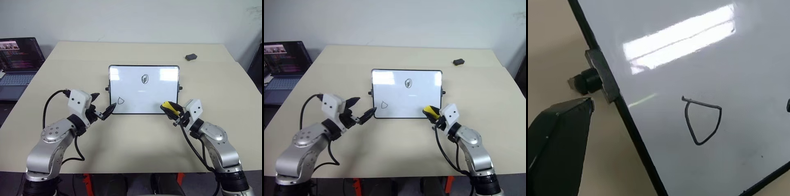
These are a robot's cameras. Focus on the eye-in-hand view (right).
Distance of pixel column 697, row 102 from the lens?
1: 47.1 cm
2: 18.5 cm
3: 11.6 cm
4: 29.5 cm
2
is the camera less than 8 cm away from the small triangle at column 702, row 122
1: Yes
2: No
2
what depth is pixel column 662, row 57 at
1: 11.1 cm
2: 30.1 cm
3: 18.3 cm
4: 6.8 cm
3
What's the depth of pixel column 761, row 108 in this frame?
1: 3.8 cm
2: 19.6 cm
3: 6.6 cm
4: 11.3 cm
2
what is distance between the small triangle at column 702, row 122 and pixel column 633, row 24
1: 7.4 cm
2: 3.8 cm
1
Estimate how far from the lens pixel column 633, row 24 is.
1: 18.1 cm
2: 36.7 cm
1
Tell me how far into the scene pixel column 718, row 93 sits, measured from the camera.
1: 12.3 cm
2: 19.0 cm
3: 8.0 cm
2
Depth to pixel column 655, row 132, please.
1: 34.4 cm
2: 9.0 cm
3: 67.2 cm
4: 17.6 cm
4
